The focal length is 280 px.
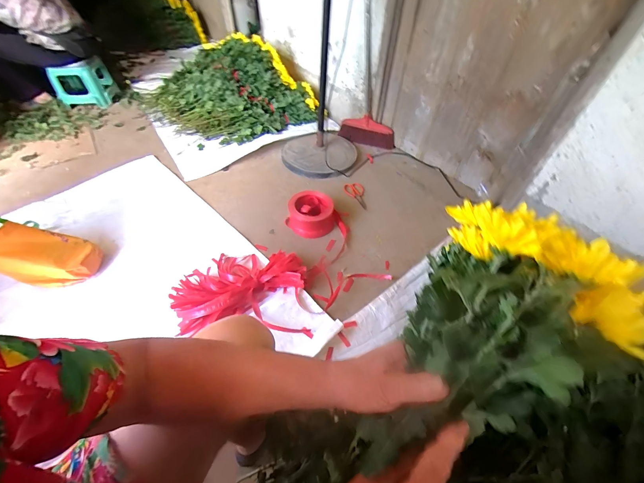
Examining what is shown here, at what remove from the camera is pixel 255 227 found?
4.079 ft

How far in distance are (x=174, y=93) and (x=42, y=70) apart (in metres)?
0.711

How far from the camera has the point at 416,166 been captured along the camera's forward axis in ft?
5.008

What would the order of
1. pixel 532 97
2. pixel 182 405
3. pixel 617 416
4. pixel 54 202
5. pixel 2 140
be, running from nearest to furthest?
pixel 182 405
pixel 617 416
pixel 532 97
pixel 54 202
pixel 2 140

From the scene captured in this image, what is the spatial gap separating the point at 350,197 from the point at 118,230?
1.090m

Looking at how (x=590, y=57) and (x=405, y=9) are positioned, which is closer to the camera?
(x=590, y=57)

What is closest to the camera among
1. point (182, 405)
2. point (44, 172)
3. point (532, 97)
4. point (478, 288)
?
point (478, 288)

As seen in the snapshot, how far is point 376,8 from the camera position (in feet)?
4.399

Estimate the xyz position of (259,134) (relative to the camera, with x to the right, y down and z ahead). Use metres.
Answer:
(-0.373, -0.643, 1.682)

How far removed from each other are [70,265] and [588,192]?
1.746 m

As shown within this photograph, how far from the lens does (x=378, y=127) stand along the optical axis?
5.529ft

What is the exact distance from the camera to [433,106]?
4.686 feet

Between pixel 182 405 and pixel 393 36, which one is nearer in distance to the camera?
pixel 182 405

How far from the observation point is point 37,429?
21.6 cm

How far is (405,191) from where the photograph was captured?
1.367m

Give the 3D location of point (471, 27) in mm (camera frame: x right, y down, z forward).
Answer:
(605, -869, 1137)

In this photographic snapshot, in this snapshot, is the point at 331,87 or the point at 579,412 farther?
the point at 331,87

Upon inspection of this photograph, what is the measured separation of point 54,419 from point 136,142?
1.780 metres

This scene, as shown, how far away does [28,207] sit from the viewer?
1.218m

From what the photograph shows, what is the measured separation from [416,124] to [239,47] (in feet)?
3.874

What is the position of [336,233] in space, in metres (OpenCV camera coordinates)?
(0.061, -0.037, 1.205)

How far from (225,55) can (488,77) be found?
146.0 cm

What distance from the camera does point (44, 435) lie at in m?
0.221
